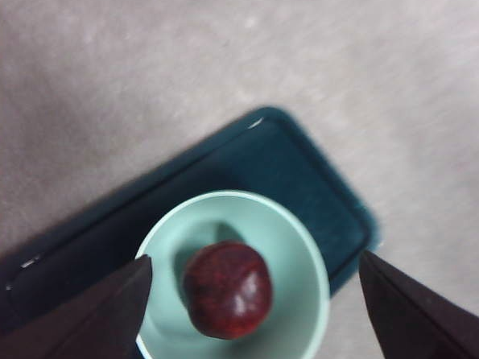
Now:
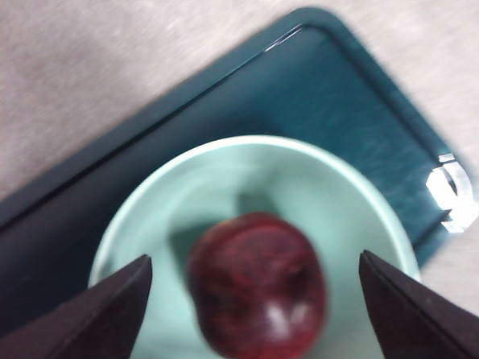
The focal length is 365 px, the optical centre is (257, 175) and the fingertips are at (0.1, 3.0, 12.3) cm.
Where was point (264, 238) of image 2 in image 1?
[234, 253]
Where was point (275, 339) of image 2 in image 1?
[239, 313]
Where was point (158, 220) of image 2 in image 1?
[165, 244]
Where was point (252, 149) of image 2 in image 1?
[229, 199]
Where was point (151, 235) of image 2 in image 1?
[160, 254]
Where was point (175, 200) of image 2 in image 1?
[176, 232]
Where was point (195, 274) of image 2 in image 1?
[190, 276]
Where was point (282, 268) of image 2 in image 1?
[245, 271]
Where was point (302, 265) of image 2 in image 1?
[257, 270]
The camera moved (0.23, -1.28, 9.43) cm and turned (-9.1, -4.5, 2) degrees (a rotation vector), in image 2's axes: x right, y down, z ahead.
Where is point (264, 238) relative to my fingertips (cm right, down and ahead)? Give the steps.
Same point in image 1: (234, 253)
Lens distortion: small
Corrected for the turn = (234, 253) rotated by (9.1, 4.5, -2) degrees = (265, 194)
Parallax in y = 194 - 238 = -44 px
Pixels from centre = 194 - 175 = 19 px
Depth = (focal length · move down - pixels from centre · move ahead) / parallax = (365 · (-1.28) - 19 · 9.43) / (-44) = (-467.2 - 179.17) / (-44) = -646.37 / (-44) = 14.7 cm
Right of the camera = (x - centre x) · depth / focal length = (264 - 257) · 14.7 / 365 = 0.3 cm
Down from the camera = (y - centre y) · depth / focal length = (238 - 175) · 14.7 / 365 = 2.5 cm
Offset = (right, down, depth) - fingertips = (0.3, 2.5, 14.7) - (0.1, 3.0, 12.3) = (0.2, -0.5, 2.4) cm
Is that point where the fingertips would close? no
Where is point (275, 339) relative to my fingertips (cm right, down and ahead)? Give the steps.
Same point in image 1: (239, 313)
Lens distortion: small
Corrected for the turn = (239, 313) rotated by (9.1, 4.5, -2) degrees = (272, 250)
Parallax in y = 250 - 339 = -89 px
Pixels from centre = 250 - 175 = 75 px
Depth = (focal length · move down - pixels from centre · move ahead) / parallax = (365 · (-1.28) - 75 · 9.43) / (-89) = (-467.2 - 707.25) / (-89) = -1174.45 / (-89) = 13.2 cm
Right of the camera = (x - centre x) · depth / focal length = (275 - 257) · 13.2 / 365 = 0.7 cm
Down from the camera = (y - centre y) · depth / focal length = (339 - 175) · 13.2 / 365 = 5.9 cm
Offset = (right, down, depth) - fingertips = (0.7, 5.9, 13.2) - (0.1, 3.0, 12.3) = (0.6, 2.9, 0.9) cm
Is that point where the fingertips would close? no
